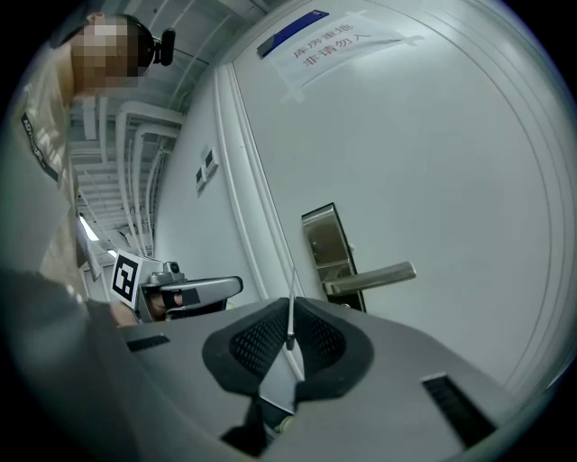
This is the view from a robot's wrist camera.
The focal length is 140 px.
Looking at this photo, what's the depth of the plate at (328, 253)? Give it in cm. 23.8
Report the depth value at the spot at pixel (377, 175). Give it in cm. 18.8
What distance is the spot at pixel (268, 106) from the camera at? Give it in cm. 29.3
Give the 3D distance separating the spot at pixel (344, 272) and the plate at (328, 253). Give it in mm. 44
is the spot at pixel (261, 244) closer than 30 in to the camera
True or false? True
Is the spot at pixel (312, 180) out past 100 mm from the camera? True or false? True
